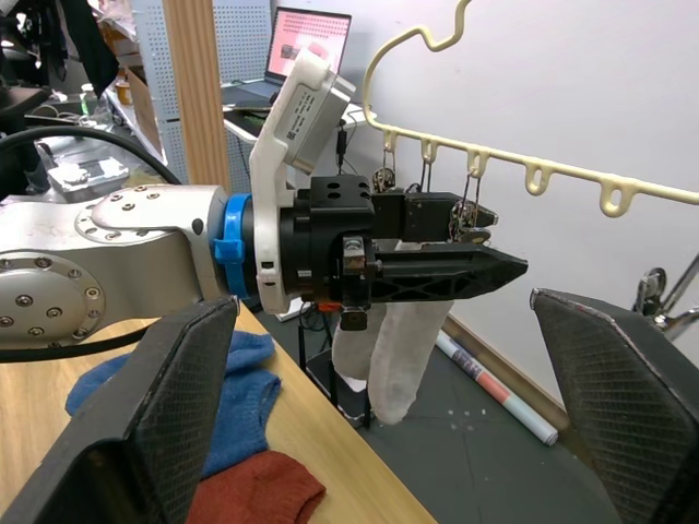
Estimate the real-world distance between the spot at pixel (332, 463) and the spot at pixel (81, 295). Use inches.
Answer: 9.3 inches
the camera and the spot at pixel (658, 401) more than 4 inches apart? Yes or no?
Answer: No
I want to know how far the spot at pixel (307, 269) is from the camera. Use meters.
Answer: 0.193 meters
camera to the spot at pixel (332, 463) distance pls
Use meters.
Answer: 0.336 meters
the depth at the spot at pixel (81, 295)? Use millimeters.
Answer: 180 millimeters
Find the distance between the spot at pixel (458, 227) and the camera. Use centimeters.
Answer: 22.8 centimeters
